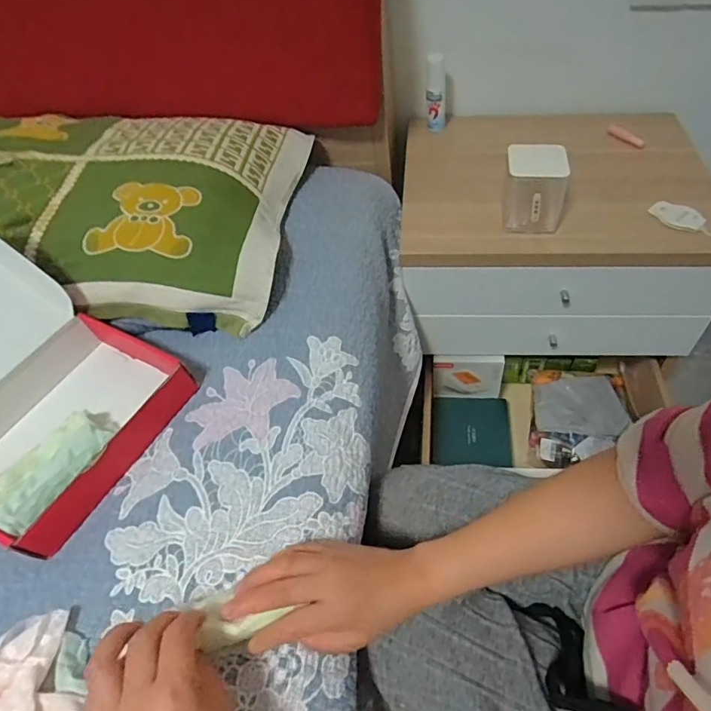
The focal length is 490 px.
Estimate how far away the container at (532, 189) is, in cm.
68.7
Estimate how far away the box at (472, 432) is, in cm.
92.0
